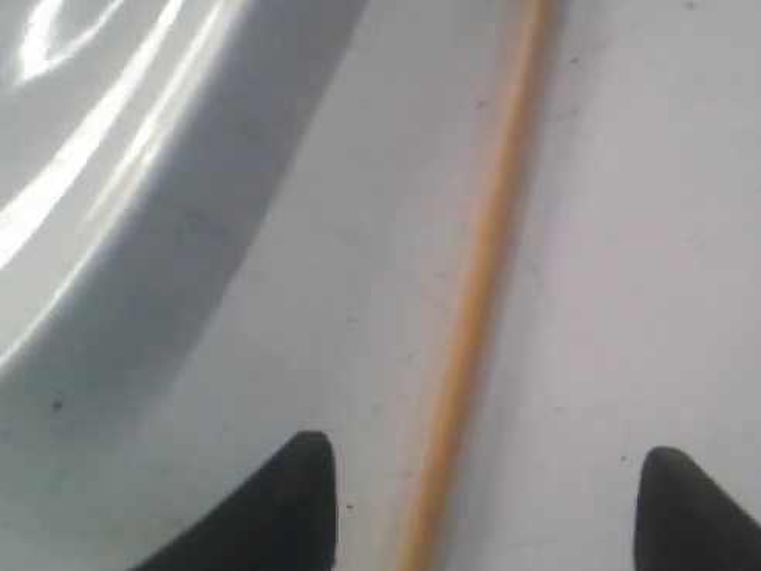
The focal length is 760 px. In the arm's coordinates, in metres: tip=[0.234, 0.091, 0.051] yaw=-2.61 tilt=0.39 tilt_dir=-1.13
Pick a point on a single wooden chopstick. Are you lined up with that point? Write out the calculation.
Single wooden chopstick: pixel (472, 308)
Where the gripper would land: (478, 492)
Error right in the image ≈ -0.003 m
Error up in the image ≈ 0.041 m
Image right, in the arm's axes = (cos(yaw), sin(yaw)) = (cos(-2.61), sin(-2.61)) = (-0.862, -0.507)
Image up, in the arm's axes = (-sin(yaw), cos(yaw)) = (0.507, -0.862)
Move = error right · image right + error up · image up = -0.003 · (-0.862, -0.507) + 0.041 · (0.507, -0.862) = (0.023, -0.034) m
New position = tip + move = (0.234, 0.091) + (0.023, -0.034) = (0.257, 0.057) m
Distance to move = √(0.023² + (-0.034)²) = 0.041 m
Lined up (within 0.02 m)? 0.041 ≥ 0.02, so no
